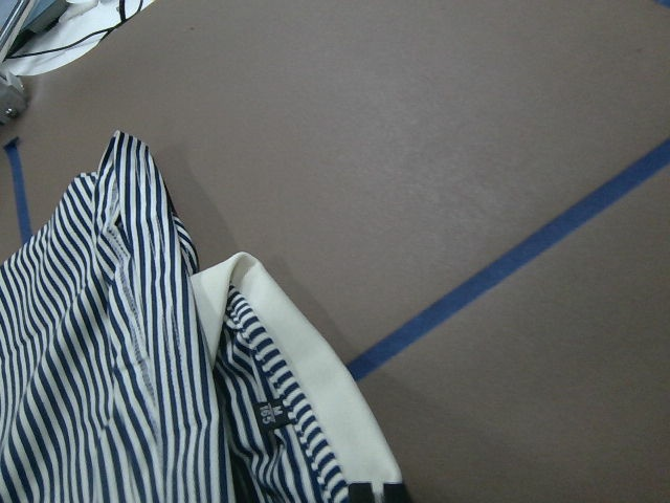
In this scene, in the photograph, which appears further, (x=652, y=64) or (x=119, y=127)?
(x=119, y=127)

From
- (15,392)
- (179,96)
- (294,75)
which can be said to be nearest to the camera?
(15,392)

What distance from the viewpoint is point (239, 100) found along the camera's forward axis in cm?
32.6

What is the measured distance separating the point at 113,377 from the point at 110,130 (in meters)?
0.20

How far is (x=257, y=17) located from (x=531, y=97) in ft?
0.71

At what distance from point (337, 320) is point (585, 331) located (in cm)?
10.5

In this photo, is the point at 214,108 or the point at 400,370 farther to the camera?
the point at 214,108

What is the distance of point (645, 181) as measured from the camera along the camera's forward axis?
8.25 inches

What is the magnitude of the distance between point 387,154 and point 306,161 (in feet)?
0.16

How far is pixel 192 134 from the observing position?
0.33 meters

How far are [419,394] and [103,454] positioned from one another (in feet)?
0.49

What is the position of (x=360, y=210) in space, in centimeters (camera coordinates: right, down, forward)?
(1.3, -2.1, 25.3)

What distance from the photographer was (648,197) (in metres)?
0.21

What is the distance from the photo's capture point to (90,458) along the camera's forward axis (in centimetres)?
22.9

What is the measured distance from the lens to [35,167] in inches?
14.54

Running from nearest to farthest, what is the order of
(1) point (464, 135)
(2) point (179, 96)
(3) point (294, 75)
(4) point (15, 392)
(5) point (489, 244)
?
(5) point (489, 244)
(1) point (464, 135)
(4) point (15, 392)
(3) point (294, 75)
(2) point (179, 96)

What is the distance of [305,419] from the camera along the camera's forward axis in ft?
0.63

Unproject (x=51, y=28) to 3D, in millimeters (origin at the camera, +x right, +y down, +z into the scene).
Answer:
(-282, -219, 478)

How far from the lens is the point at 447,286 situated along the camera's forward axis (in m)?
0.22

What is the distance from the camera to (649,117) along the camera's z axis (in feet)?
0.73

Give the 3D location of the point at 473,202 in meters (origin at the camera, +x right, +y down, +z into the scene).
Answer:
(0.066, -0.023, 0.233)

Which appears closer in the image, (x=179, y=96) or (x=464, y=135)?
(x=464, y=135)

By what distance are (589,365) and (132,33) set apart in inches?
16.61
